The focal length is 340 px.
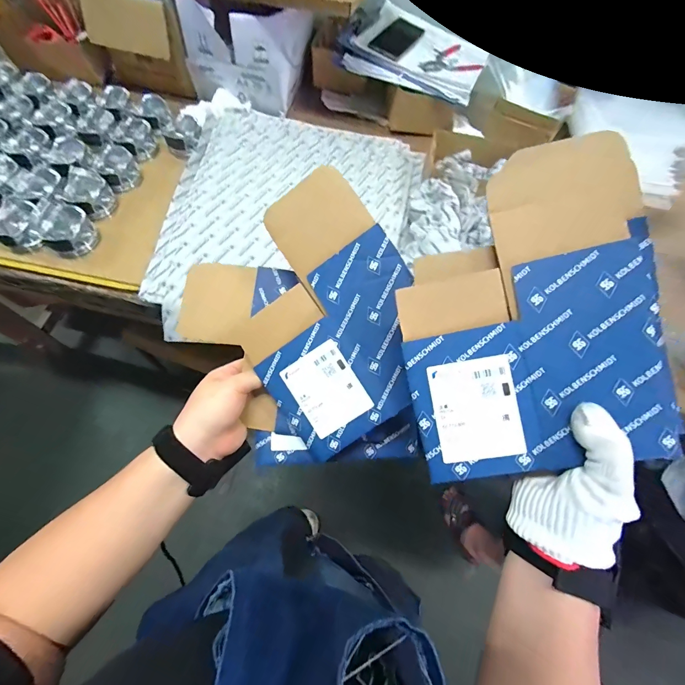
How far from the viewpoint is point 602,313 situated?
0.808ft

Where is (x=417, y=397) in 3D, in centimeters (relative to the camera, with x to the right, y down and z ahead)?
(5.8, 4.3, 26.7)

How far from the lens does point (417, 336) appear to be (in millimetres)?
266

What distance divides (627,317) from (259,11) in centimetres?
86.9

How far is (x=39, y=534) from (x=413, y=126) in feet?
3.360

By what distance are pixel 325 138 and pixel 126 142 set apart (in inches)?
16.85

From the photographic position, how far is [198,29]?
73.4 centimetres

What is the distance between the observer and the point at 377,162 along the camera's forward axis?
0.790 m

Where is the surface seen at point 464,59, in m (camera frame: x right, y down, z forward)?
(0.295, -0.686, 0.833)

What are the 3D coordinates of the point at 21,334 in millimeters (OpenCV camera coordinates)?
(-1462, -36, 1567)

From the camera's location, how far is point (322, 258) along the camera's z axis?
12.74 inches

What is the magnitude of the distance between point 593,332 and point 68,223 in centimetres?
81.6

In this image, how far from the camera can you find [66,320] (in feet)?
4.367

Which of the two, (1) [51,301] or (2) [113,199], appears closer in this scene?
(2) [113,199]

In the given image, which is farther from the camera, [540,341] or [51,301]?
[51,301]

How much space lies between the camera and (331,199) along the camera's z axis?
314 millimetres

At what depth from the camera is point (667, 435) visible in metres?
0.237

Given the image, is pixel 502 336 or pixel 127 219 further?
pixel 127 219

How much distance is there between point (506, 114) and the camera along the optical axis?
797 millimetres

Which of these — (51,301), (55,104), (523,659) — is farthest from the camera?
(51,301)

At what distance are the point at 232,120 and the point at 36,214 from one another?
1.514 ft

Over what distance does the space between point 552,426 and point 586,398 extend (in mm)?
30

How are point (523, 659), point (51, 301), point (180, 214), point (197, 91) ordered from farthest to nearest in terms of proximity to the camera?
1. point (51, 301)
2. point (197, 91)
3. point (180, 214)
4. point (523, 659)
